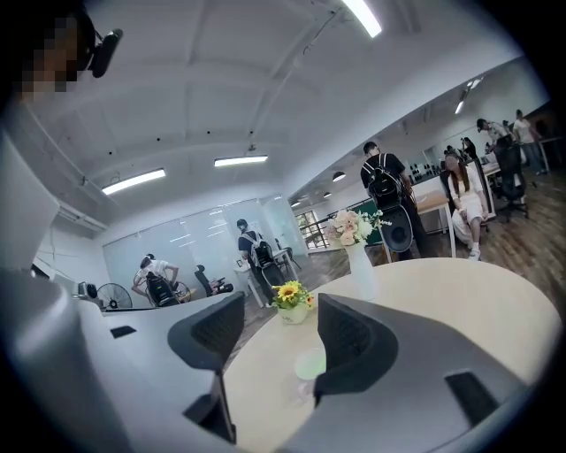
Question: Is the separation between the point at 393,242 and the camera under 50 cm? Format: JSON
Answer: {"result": false}

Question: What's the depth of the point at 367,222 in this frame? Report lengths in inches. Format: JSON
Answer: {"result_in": 16.2}

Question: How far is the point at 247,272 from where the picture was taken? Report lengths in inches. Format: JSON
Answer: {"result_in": 93.2}

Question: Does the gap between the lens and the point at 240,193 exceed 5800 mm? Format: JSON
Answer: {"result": false}

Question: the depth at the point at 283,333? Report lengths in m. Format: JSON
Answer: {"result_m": 0.443}

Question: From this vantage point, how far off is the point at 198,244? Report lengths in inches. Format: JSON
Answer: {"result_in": 107.9}

